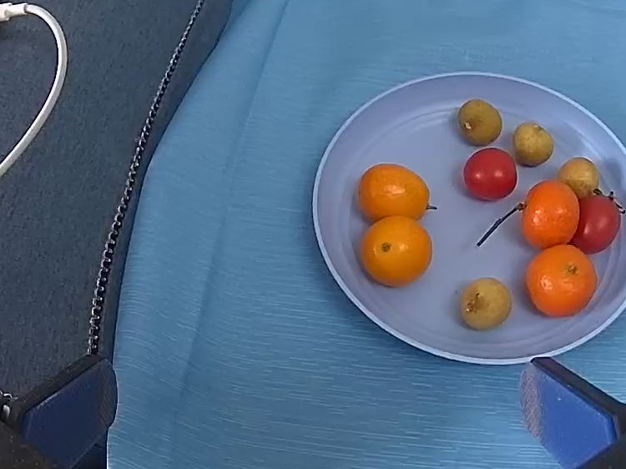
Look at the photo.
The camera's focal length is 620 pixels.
Which one would leave more free room on a small plate if set down on it, the cherry tomato @ (490, 172) or the plate @ (406, 127)? Answer: The cherry tomato
If the plate @ (406, 127) and the cherry tomato @ (490, 172) were each laid flat in a case, which would need the longer case, the plate @ (406, 127) or the cherry tomato @ (490, 172)? Answer: The plate
For someone standing in front of the camera and facing it, is the cherry tomato @ (490, 172) to their left or right? Answer: Left
